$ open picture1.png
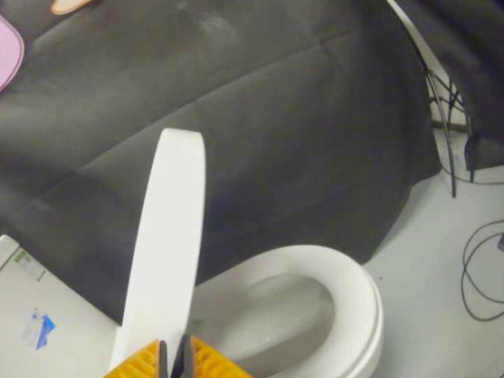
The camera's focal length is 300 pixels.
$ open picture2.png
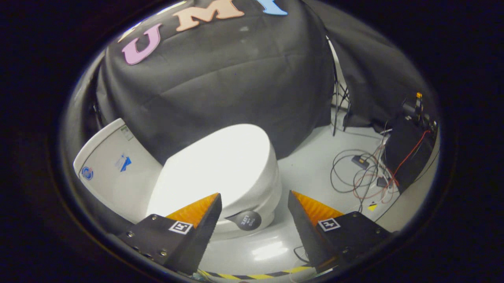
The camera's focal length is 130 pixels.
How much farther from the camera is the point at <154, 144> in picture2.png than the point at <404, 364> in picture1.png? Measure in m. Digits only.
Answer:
0.144
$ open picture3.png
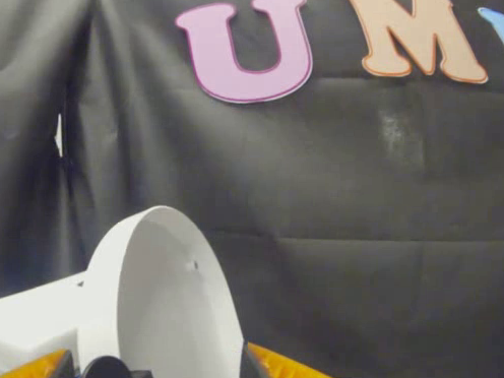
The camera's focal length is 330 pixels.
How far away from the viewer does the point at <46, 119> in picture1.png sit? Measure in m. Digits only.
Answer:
0.570
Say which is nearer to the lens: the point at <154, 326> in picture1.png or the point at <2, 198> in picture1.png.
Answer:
point at <154, 326> in picture1.png
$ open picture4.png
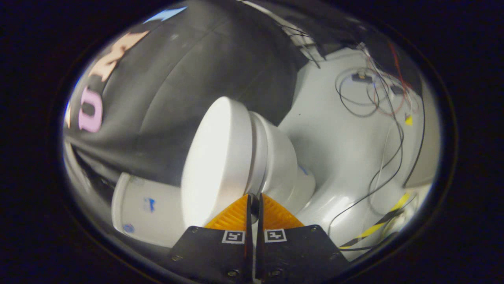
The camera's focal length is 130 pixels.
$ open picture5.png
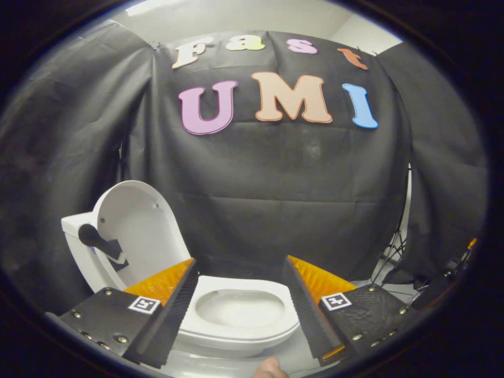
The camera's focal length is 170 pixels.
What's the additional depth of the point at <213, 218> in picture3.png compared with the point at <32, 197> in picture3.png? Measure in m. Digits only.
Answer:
0.219
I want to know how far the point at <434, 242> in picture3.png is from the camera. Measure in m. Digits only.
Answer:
0.640
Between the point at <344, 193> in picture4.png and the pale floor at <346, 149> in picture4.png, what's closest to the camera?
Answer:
point at <344, 193> in picture4.png
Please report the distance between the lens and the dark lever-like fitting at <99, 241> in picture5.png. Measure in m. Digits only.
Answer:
0.228
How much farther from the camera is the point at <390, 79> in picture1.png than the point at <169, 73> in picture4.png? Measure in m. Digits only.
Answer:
0.290
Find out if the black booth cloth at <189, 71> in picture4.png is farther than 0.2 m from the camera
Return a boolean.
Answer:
true
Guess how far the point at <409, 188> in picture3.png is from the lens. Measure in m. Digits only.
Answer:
0.664
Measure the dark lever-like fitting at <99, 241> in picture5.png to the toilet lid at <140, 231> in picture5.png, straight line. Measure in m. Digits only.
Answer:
0.179
